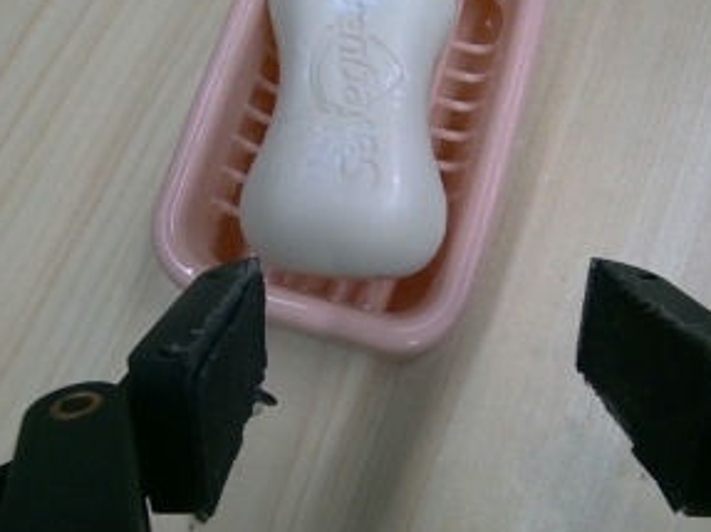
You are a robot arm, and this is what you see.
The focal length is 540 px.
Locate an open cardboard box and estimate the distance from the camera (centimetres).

not found

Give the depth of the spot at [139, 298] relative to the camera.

16.9 cm

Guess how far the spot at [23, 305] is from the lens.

17.1 cm

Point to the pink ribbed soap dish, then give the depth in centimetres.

[187, 218], 14.3 cm

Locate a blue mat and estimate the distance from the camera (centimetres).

not in this picture

